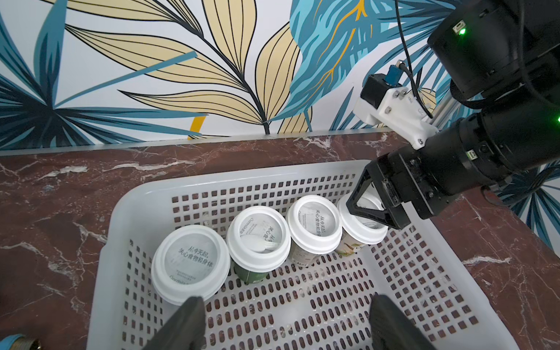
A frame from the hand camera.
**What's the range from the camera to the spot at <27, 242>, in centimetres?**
30.0 centimetres

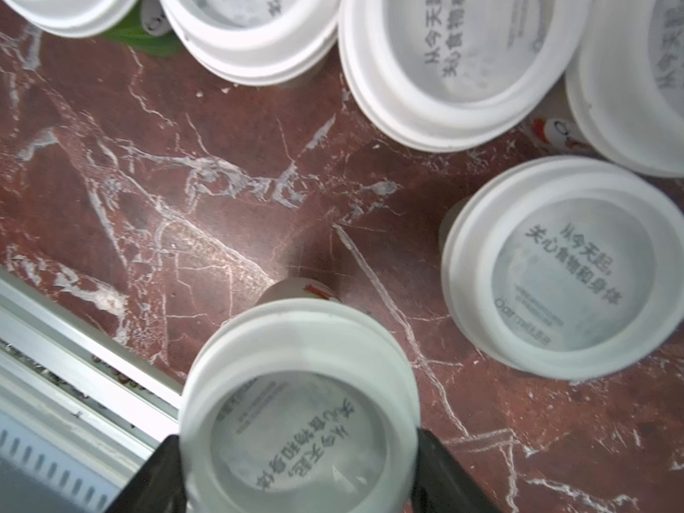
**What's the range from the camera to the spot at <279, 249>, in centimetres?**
19.6 centimetres

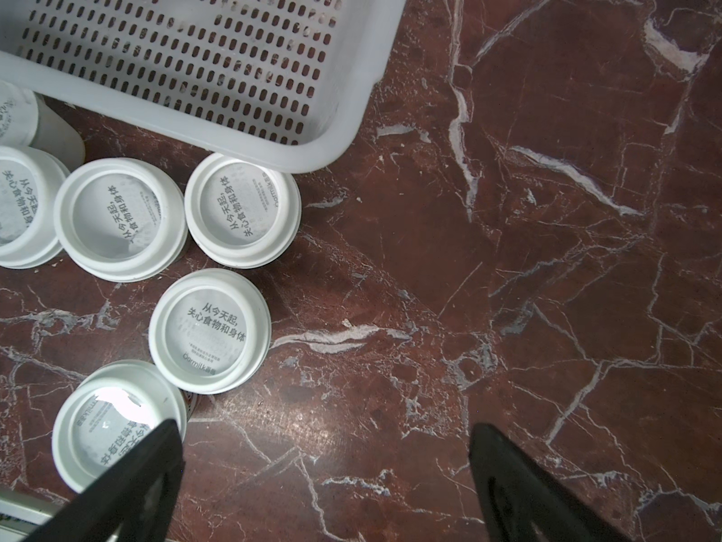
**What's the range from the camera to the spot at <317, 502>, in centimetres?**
25.2 centimetres

